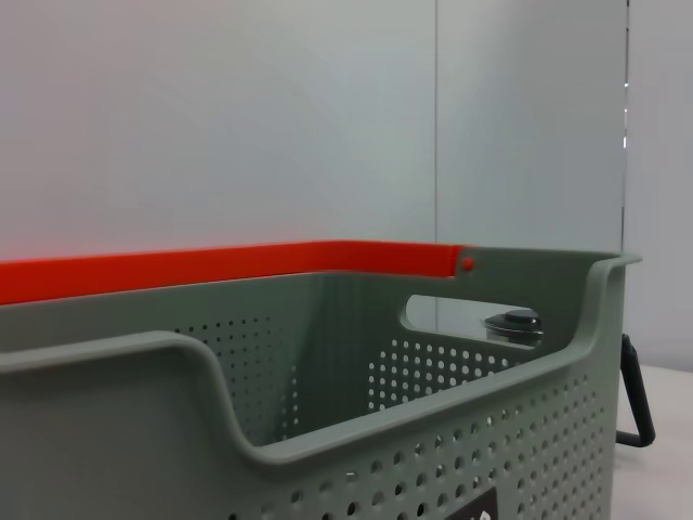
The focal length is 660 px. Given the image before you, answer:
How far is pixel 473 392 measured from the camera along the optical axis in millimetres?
229

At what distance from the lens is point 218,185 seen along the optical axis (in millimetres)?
473

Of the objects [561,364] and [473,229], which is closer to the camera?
[561,364]

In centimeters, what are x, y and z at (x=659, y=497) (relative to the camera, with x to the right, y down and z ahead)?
(23.9, 17.4, 49.7)

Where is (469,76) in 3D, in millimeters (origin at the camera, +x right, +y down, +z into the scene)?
(129, -188, 662)

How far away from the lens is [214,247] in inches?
18.17

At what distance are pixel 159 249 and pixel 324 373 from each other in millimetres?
158

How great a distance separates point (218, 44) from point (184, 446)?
36.3cm

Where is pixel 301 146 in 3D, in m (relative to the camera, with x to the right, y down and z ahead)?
(-0.030, -0.094, 0.523)

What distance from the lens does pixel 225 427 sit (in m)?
0.165

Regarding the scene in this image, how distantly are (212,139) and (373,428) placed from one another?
32.0 centimetres

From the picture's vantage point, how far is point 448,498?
0.762 ft

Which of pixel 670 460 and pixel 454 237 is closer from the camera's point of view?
pixel 670 460

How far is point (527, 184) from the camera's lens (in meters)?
0.751

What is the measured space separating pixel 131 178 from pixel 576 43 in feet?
1.951

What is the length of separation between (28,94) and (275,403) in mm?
264

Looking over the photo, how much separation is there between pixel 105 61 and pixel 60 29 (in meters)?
0.031

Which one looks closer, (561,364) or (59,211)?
(561,364)

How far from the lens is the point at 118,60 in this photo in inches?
16.37

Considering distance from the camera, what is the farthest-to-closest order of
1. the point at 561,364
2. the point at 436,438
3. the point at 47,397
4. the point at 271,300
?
the point at 271,300 → the point at 561,364 → the point at 436,438 → the point at 47,397

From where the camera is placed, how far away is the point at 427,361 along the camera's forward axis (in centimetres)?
46.8

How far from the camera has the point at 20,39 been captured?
0.375m

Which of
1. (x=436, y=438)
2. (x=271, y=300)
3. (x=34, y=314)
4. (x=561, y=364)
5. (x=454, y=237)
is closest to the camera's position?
(x=436, y=438)
